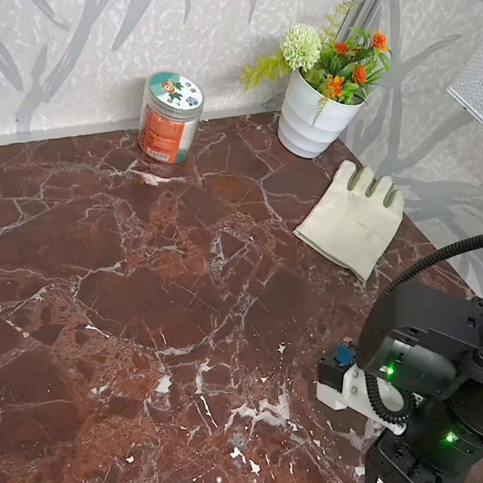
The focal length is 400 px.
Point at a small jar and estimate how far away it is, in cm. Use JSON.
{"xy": [173, 97], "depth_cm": 54.5}
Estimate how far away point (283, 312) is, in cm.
52.8
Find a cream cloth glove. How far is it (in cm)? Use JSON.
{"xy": [350, 226], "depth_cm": 65.1}
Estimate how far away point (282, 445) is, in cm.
43.2
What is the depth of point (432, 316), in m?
0.257
